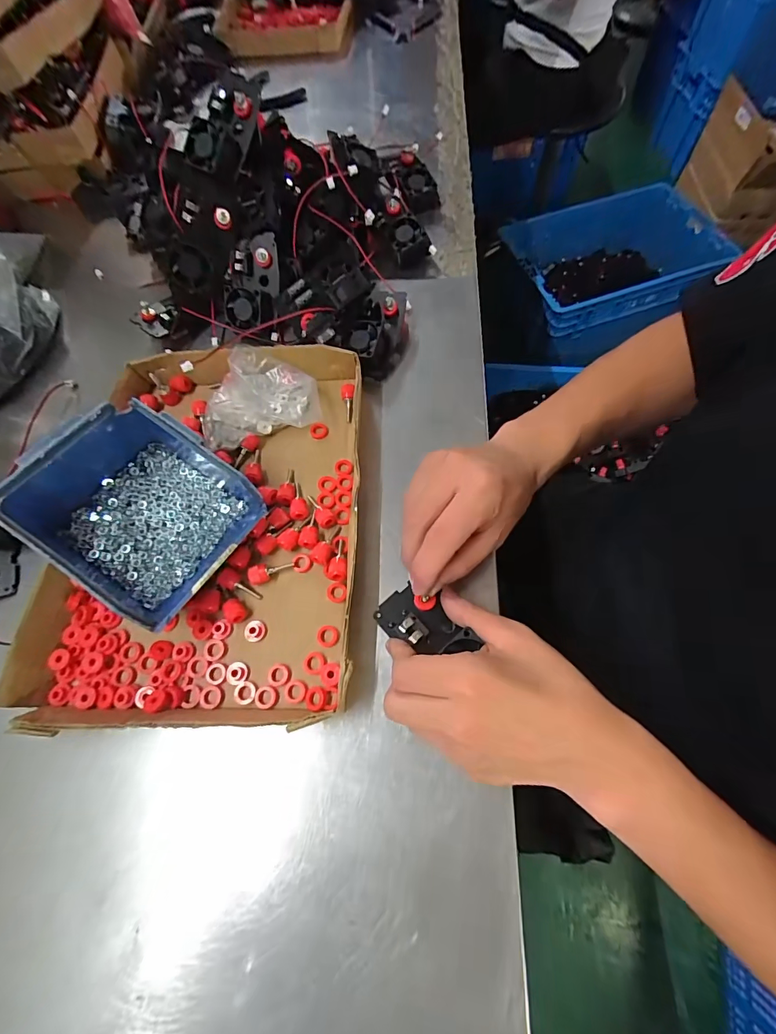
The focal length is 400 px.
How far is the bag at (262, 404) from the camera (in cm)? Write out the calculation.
Endpoints: (205, 411), (320, 411)
True span ≈ 10.7 cm
Span in pixels = 320 - 205 = 115 px
Distance from the camera = focal length · true span / span in pixels = 400 · 10.7 / 115 = 37.2 cm
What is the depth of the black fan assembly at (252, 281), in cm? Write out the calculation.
Endpoints: (258, 234), (249, 330)
True span ≈ 10.0 cm
Span in pixels = √((258 - 249)² + (330 - 234)²) = 96 px
Distance from the camera = focal length · true span / span in pixels = 400 · 10.0 / 96 = 41.7 cm
